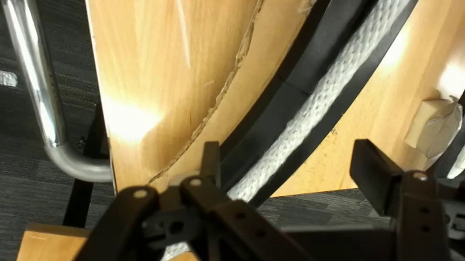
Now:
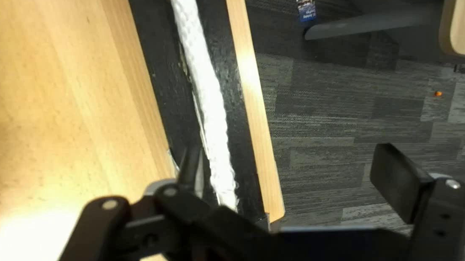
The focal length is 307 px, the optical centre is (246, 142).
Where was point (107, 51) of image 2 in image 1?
[439, 13]
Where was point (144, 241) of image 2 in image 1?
on the gripper
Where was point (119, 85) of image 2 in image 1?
[429, 41]
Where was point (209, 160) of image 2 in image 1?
out of view
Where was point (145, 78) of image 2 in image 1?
[446, 41]
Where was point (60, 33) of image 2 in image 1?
out of view
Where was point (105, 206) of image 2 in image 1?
on the gripper
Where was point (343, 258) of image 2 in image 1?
on the gripper
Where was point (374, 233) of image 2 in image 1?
on the gripper
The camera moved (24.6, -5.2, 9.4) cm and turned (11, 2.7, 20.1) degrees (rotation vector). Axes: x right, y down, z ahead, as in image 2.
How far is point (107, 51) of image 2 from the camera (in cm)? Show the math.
In image 1: (439, 13)
Lens distortion: small
Without the rotation = (439, 13) rotated by (-11, -2.7, -20.1) degrees = (366, 30)
Shift in x = 366 − 107 = 259 px
Pixels from centre = 366 − 246 = 120 px
Depth = (focal length × move right − pixels from centre × move ahead) ÷ shift = (307 × 24.6 − 120 × 9.4) ÷ 259 = (7552.2 − 1128) ÷ 259 = 6424.2 ÷ 259 = 24.8 cm
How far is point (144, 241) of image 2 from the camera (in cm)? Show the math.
In image 1: it moves with the camera, so can't triangulate
Depth ≈ 10.7 cm
